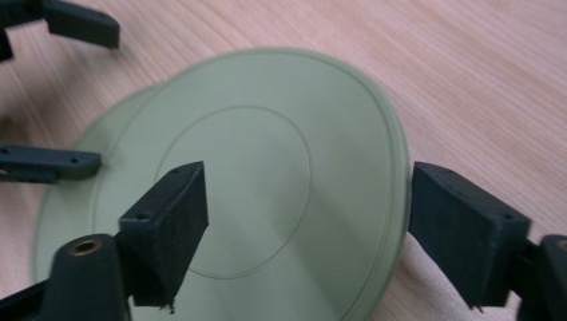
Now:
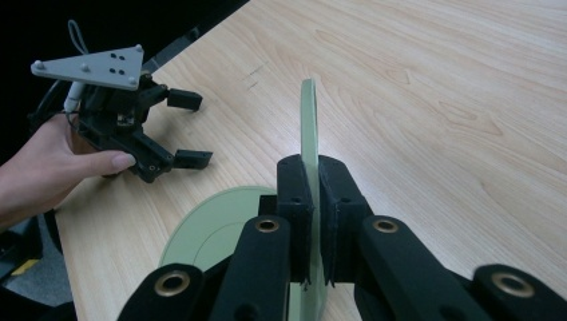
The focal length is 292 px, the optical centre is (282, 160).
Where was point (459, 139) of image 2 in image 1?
out of view
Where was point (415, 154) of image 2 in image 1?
[458, 14]
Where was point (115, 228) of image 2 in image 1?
out of view
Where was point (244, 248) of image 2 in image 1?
on the gripper
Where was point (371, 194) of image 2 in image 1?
[385, 80]
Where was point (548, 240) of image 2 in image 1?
out of view
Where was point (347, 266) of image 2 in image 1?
on the gripper
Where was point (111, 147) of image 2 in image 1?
out of view
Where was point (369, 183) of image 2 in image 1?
[382, 64]
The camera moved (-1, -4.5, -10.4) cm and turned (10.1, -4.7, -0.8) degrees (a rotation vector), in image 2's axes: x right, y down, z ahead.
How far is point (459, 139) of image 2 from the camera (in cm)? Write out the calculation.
Match in image 1: out of view, so can't triangulate
Estimated depth ~ 26.1 cm
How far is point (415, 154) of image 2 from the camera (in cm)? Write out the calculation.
Match in image 1: (458, 14)
Lens distortion: small
Without the rotation = (458, 14) rotated by (-10.1, 4.7, 0.8) degrees = (480, 70)
Shift in y = 70 - 154 = -84 px
Pixels from centre = 70 - 160 = -90 px
Depth = (focal length * move down - pixels from centre * move ahead) / shift = (292 * (-4.5) - (-90) * (-10.4)) / (-84) = (-1314 - 936) / (-84) = -2250 / (-84) = 26.8 cm
